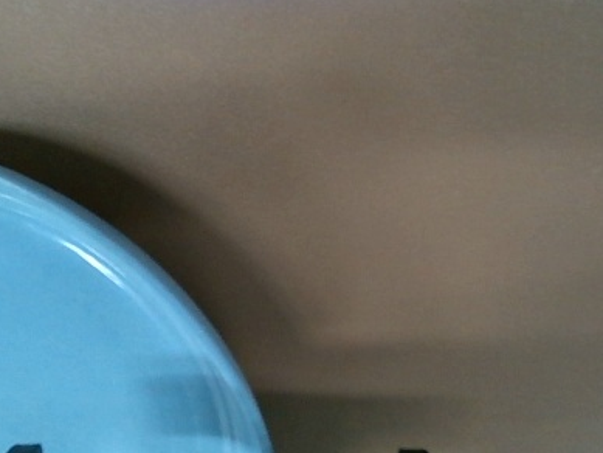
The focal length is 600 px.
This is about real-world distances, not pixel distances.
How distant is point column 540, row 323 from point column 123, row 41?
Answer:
About 127 mm, straight-line.
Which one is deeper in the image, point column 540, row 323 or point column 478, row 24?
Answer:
Farther: point column 540, row 323
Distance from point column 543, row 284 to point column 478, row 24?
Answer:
Looks like 67 mm.
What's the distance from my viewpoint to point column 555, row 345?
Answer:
Close to 162 mm.
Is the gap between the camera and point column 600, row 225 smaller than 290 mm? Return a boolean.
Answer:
True
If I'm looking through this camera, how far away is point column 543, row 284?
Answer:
Its depth is about 155 mm.
